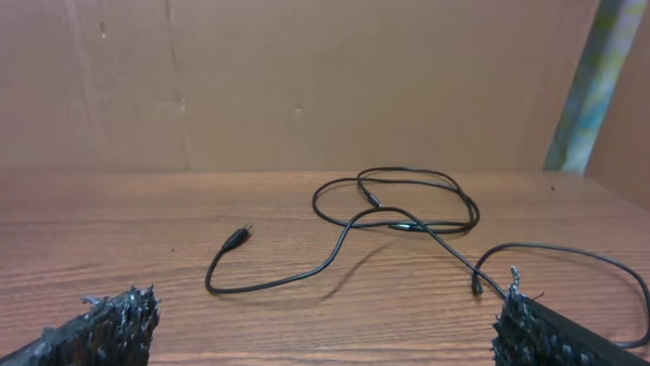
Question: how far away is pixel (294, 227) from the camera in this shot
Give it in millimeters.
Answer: 470 millimeters

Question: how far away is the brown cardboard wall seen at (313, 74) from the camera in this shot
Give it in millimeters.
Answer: 572 millimeters

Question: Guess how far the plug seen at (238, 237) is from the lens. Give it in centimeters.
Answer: 42.9 centimeters

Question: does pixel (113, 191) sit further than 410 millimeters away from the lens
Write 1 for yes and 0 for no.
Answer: 1

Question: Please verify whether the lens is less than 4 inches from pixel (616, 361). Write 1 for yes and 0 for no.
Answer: 1

